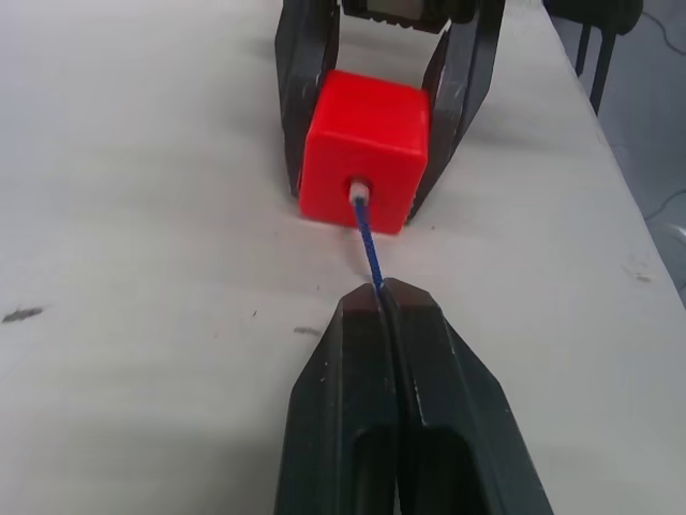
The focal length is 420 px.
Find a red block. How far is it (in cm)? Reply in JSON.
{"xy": [368, 134], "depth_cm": 9.8}
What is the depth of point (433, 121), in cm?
11.0
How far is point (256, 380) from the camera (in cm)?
8.9
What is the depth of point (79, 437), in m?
0.08
